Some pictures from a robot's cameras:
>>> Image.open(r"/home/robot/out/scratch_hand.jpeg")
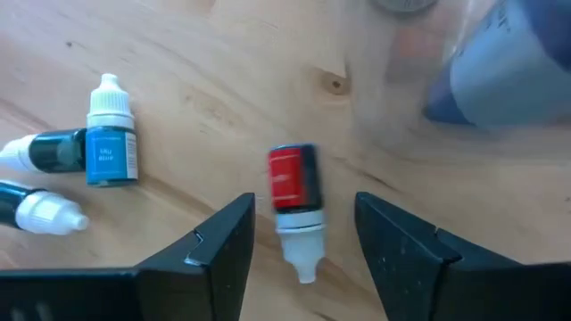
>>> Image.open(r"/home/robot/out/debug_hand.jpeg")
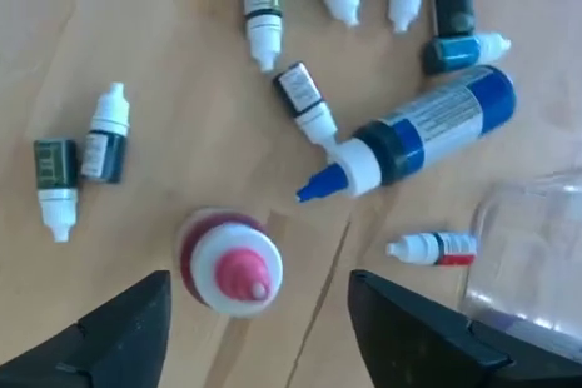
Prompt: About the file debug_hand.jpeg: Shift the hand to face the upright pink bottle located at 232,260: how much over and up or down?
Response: left by 1.1 centimeters, up by 0.5 centimeters

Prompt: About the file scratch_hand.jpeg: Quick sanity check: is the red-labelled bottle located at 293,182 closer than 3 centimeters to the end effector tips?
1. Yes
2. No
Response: 1

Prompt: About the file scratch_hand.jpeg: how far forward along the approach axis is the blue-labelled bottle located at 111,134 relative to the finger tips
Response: 0.9 centimeters

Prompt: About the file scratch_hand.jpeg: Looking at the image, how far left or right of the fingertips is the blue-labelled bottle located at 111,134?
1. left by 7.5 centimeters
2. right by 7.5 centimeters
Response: 1

